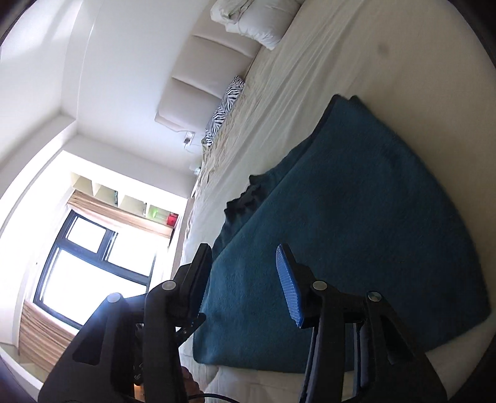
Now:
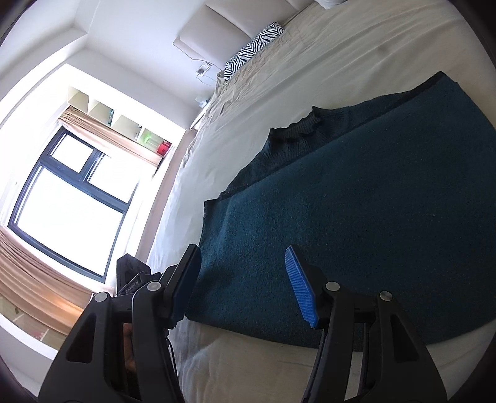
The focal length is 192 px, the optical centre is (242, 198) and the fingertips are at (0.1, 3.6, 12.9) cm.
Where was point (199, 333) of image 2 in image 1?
[204, 373]
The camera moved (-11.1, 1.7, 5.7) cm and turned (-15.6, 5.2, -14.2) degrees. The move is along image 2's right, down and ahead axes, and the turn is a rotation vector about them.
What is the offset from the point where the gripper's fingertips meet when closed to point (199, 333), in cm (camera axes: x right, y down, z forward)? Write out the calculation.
Match in image 1: (204, 373)
Lens distortion: too large to triangulate
Depth ≈ 24.9 cm
Right of the camera ≈ -6.9 cm
Down from the camera ≈ 22.0 cm
Offset = (right, down, depth) - fingertips = (-6.9, 22.0, 24.9) - (0.1, 3.6, 12.9) = (-7.0, 18.4, 12.0) cm
Would the fingertips close on that exact spot? no
